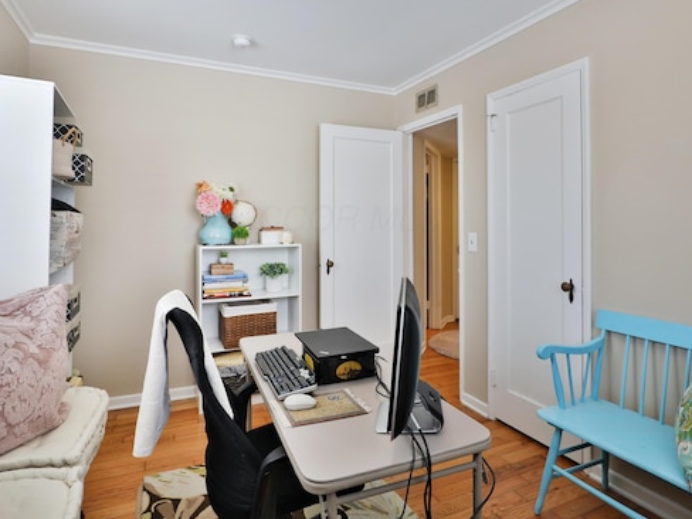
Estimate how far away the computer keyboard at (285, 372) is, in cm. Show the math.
Endpoints: (275, 347), (308, 394)
Physical span ≈ 20.8 cm
Apparent span = √((308 - 275)² + (394 - 347)²) = 57 px
Focal length ≈ 430 px
Distance = focal length · physical span / apparent span = 430 · 20.8 / 57 = 156.9 cm
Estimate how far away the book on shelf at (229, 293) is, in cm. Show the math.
Endpoints: (202, 293), (250, 292)
Physical span ≈ 34.5 cm
Apparent span = √((250 - 202)² + (293 - 292)²) = 48 px
Distance = focal length · physical span / apparent span = 430 · 34.5 / 48 = 309.1 cm
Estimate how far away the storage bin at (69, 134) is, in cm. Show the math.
Endpoints: (53, 127), (83, 138)
Physical span ≈ 17.4 cm
Apparent span = √((83 - 53)² + (138 - 127)²) = 32 px
Distance = focal length · physical span / apparent span = 430 · 17.4 / 32 = 233.8 cm
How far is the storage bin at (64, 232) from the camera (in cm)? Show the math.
Endpoints: (59, 200), (52, 274)
Physical span ≈ 38.6 cm
Apparent span = √((59 - 52)² + (274 - 200)²) = 74 px
Distance = focal length · physical span / apparent span = 430 · 38.6 / 74 = 224.3 cm
